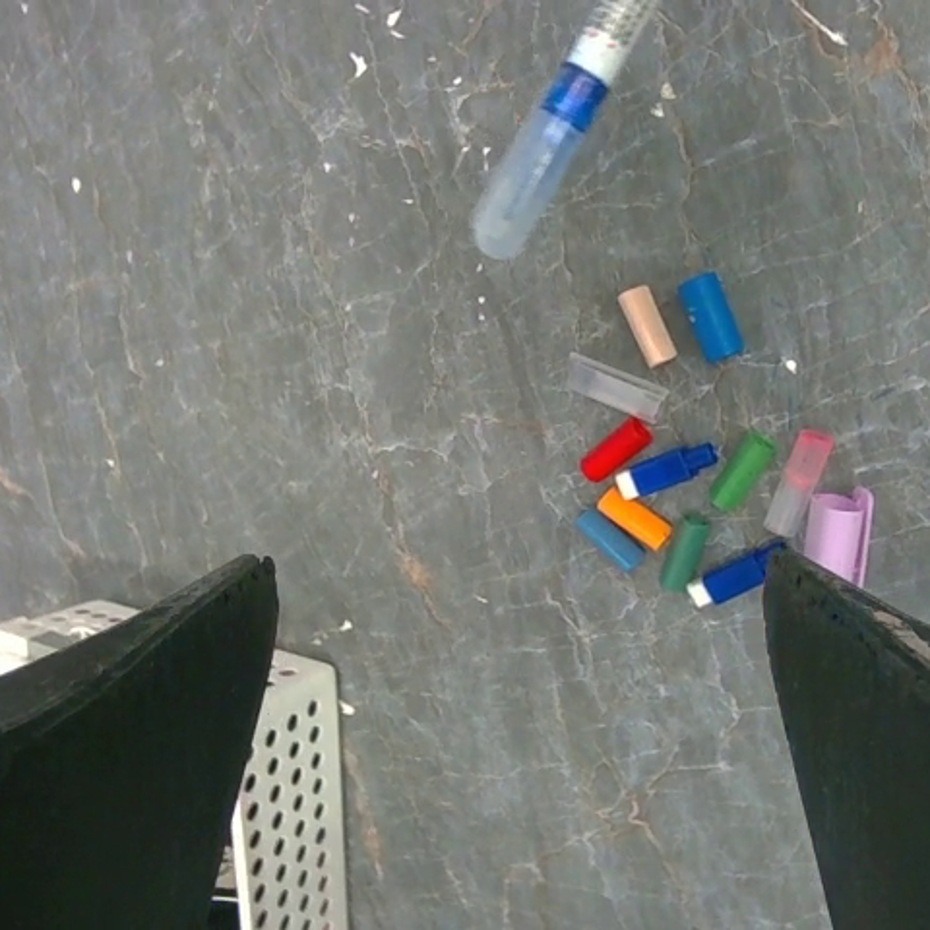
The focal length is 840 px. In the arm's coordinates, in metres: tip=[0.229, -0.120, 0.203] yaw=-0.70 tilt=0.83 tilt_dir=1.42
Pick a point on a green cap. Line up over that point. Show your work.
Green cap: pixel (752, 460)
Where the gripper would land: (776, 423)
Offset right in the image: about -0.006 m
Offset up in the image: about -0.013 m
Image right, in the arm's axes = (cos(yaw), sin(yaw)) = (cos(-0.70), sin(-0.70)) = (0.765, -0.644)
Image up, in the arm's axes = (-sin(yaw), cos(yaw)) = (0.644, 0.765)
Move = offset right * image right + offset up * image up = -0.006 * (0.765, -0.644) + (-0.013) * (0.644, 0.765) = (-0.013, -0.006) m
New position = tip + move = (0.229, -0.120) + (-0.013, -0.006) = (0.216, -0.126) m
Length of the move = sqrt((-0.013)^2 + (-0.006)^2) = 0.014 m
Already lined up (within 0.02 m)? 0.014 < 0.02, so yes
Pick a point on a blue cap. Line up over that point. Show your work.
Blue cap: pixel (712, 320)
Where the gripper would land: (776, 423)
Offset right in the image: about -0.022 m
Offset up in the image: about 0.038 m
Image right, in the arm's axes = (cos(yaw), sin(yaw)) = (cos(-0.70), sin(-0.70)) = (0.765, -0.644)
Image up, in the arm's axes = (-sin(yaw), cos(yaw)) = (0.644, 0.765)
Move = offset right * image right + offset up * image up = -0.022 * (0.765, -0.644) + 0.038 * (0.644, 0.765) = (0.008, 0.043) m
New position = tip + move = (0.229, -0.120) + (0.008, 0.043) = (0.237, -0.077) m
Length of the move = sqrt(0.008^2 + 0.043^2) = 0.044 m
Already lined up (within 0.02 m)? 0.044 >= 0.02, so no
